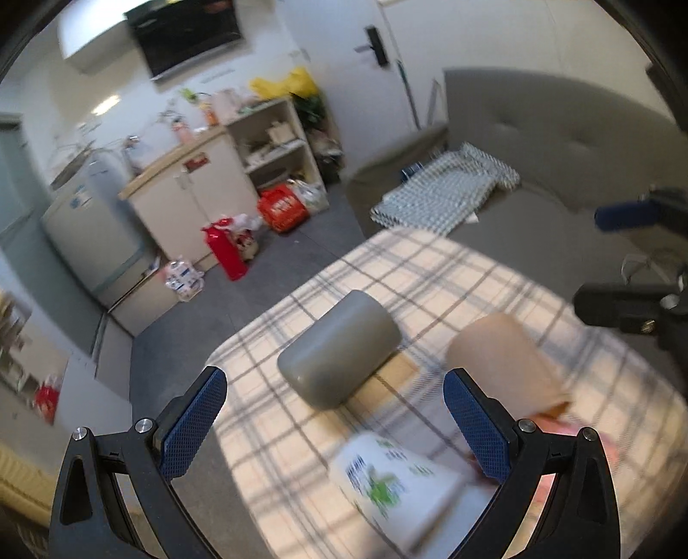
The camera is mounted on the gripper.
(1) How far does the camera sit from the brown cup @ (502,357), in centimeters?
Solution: 14.6 centimeters.
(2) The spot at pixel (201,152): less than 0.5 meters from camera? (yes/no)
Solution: No.
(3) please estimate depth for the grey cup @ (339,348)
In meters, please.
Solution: 0.215 meters.
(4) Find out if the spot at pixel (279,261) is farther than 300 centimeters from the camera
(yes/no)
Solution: No.
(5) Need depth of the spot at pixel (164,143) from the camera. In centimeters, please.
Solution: 136.4 centimeters.
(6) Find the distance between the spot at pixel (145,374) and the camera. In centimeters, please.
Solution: 114.0 centimeters.
